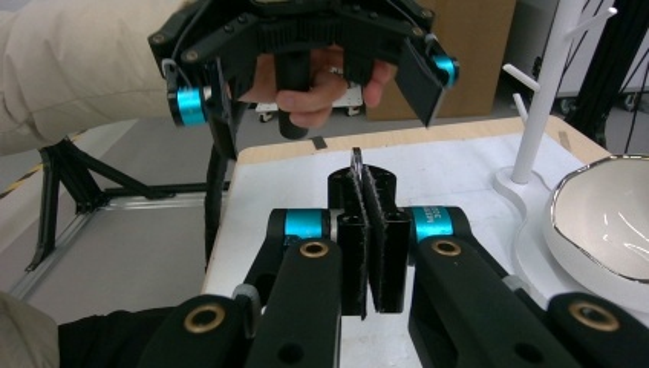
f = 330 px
Let me know the depth of the surface at [264, 138].
204.0 cm

How far is the surface at [72, 209] from the surface at [225, 86]?
165.7 cm

Which is more close to camera, the surface at [576, 172] or the surface at [339, 157]?
the surface at [576, 172]

Between the surface at [300, 77] and the surface at [225, 86], which is at greater depth?
the surface at [300, 77]

